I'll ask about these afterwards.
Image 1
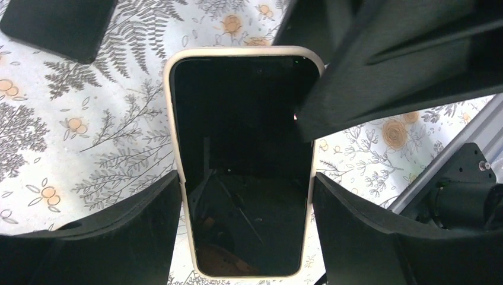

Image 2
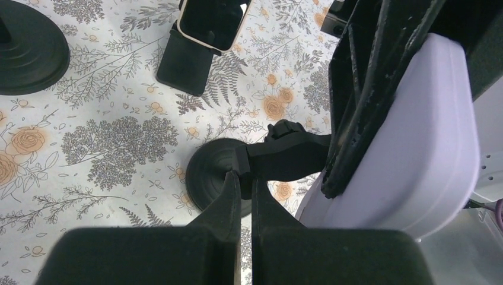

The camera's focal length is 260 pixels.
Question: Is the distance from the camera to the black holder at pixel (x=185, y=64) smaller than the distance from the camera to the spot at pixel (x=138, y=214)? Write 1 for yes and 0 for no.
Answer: 0

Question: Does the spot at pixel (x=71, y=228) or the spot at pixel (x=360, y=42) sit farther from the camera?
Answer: The spot at pixel (x=71, y=228)

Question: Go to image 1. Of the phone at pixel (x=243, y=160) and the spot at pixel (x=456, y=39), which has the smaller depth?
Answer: The spot at pixel (x=456, y=39)

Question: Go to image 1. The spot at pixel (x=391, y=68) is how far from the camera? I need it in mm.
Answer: ~91 millimetres

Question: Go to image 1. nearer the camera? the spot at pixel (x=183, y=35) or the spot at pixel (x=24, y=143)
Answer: The spot at pixel (x=24, y=143)

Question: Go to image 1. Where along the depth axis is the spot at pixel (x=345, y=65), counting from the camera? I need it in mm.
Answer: ~87 millimetres

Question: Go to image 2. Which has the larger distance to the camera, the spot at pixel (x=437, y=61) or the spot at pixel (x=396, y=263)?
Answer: The spot at pixel (x=437, y=61)

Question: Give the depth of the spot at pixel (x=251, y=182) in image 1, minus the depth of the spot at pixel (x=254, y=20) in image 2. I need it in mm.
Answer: -342 millimetres

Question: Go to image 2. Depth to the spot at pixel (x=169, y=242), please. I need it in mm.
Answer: ~33 millimetres

